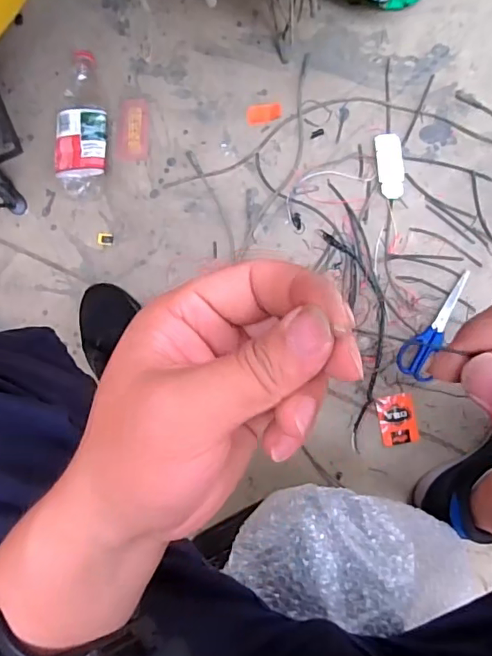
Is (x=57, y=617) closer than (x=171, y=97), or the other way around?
(x=57, y=617)

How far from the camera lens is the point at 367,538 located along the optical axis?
50.5 cm

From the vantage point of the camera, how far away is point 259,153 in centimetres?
73.2

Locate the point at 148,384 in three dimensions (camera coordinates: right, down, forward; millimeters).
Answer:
(-31, 18, 156)

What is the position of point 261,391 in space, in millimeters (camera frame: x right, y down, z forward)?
(5, 21, 159)

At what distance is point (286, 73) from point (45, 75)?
364 mm

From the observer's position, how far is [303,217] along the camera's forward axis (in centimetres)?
72.8

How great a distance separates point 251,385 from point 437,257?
63.0 centimetres

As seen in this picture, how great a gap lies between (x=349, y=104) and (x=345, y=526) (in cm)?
57.3

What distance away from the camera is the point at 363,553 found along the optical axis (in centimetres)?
49.5

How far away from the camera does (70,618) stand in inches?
7.37

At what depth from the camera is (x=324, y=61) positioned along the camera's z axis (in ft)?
2.376

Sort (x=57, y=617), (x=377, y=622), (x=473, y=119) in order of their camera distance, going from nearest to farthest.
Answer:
1. (x=57, y=617)
2. (x=377, y=622)
3. (x=473, y=119)

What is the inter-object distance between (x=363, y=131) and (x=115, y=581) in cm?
69.1

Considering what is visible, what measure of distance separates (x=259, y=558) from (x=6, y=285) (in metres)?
0.550

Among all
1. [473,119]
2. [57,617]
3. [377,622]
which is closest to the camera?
[57,617]

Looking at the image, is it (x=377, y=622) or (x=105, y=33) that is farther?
(x=105, y=33)

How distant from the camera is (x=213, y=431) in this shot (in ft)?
0.507

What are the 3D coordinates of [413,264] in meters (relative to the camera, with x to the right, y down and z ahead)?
(0.242, -0.092, 0.717)

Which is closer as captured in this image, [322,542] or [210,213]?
[322,542]

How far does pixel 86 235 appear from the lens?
74.9 centimetres

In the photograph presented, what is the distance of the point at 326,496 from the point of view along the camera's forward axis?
52.1cm

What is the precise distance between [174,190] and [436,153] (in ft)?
1.263
